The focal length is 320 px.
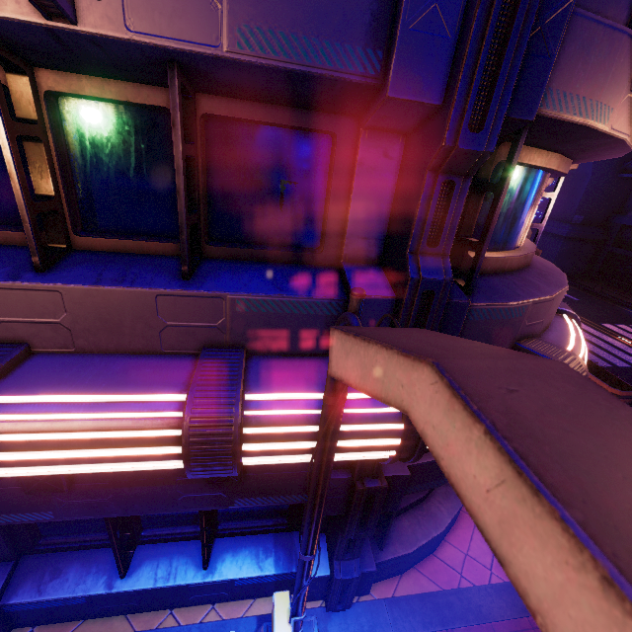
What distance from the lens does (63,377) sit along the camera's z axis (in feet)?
8.37

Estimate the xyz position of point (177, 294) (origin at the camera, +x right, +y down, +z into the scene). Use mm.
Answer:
(-1212, -185, 2760)

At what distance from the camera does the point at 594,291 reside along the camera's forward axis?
82.3ft

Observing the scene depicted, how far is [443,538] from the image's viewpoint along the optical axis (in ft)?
20.9

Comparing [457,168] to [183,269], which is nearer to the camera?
[457,168]

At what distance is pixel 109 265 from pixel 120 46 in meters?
1.64

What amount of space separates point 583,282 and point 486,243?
32.3m

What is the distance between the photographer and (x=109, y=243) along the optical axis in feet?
9.81

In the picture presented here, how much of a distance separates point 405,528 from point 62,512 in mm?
5246

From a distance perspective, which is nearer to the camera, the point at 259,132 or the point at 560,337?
the point at 259,132

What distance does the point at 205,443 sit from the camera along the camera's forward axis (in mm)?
2328

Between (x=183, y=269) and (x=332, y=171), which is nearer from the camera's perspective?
(x=183, y=269)

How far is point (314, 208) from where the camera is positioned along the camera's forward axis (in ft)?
10.8

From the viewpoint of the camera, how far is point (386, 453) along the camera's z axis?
9.18ft

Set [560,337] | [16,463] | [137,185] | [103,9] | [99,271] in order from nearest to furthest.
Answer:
[103,9]
[16,463]
[99,271]
[137,185]
[560,337]

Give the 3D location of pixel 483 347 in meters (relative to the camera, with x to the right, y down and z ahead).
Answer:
(0.45, 0.08, 0.86)

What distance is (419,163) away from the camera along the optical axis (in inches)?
102

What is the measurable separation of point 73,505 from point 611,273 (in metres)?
38.3

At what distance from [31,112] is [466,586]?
342 inches

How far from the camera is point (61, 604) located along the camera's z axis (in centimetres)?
446

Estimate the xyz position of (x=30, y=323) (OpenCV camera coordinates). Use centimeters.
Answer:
(-242, 6, 268)

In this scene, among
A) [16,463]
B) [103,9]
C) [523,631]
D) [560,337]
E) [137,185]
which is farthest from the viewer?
[523,631]

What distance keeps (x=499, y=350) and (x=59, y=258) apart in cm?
346
